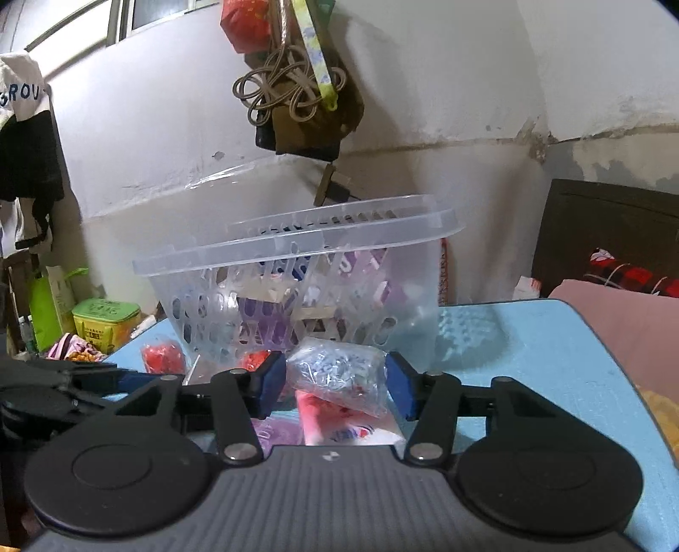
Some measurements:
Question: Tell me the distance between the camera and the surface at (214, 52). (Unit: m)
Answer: 0.789 meters

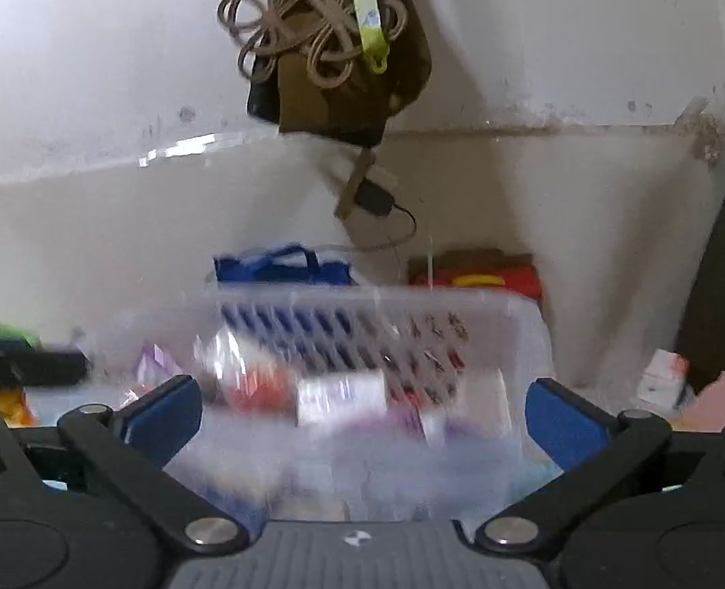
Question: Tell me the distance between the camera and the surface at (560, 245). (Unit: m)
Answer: 1.003 meters

